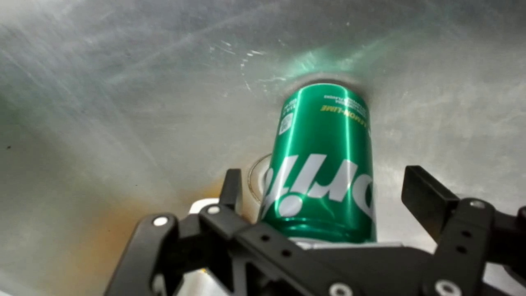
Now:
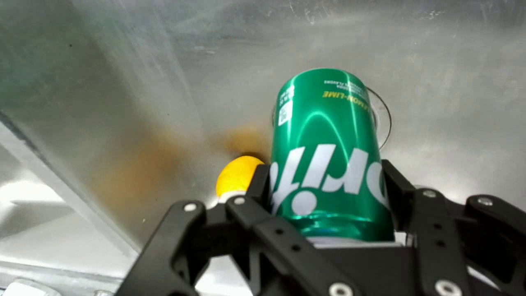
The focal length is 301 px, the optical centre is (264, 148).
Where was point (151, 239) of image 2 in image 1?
on the gripper
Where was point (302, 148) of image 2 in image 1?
moved
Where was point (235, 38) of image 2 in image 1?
[192, 115]
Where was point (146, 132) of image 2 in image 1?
[113, 208]
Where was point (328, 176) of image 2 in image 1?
moved
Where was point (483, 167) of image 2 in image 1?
hidden
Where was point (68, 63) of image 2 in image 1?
[7, 167]
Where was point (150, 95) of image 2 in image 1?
[113, 170]
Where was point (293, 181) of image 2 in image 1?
moved
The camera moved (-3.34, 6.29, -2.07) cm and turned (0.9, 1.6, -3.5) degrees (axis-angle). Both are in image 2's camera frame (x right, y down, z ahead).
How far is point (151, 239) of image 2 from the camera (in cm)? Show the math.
Same point in image 1: it moves with the camera, so can't triangulate
Estimated depth ≈ 9.9 cm
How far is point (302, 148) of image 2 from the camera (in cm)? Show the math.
Same point in image 1: it moved, so can't triangulate
Estimated depth ≈ 12.9 cm
